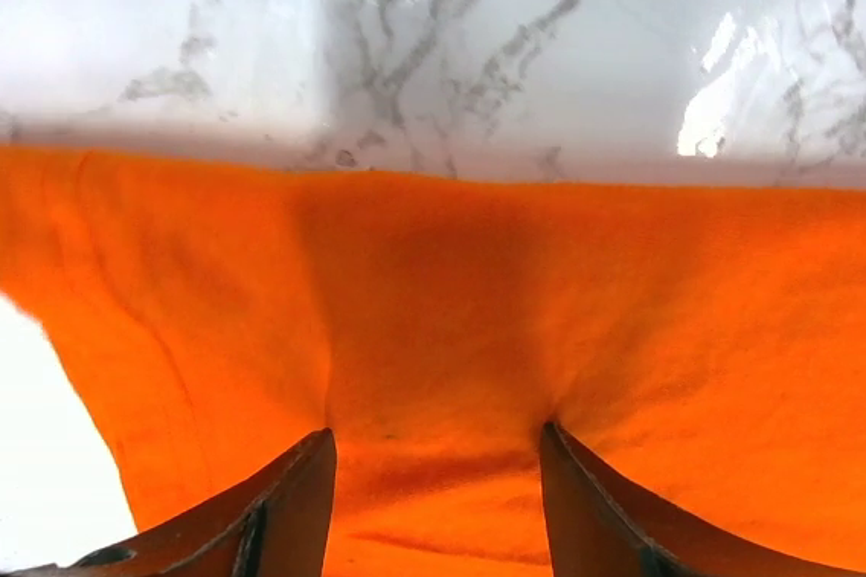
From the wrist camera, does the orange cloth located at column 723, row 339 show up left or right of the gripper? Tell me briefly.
right

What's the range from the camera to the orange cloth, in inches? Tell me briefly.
Estimated at 4.8 inches.

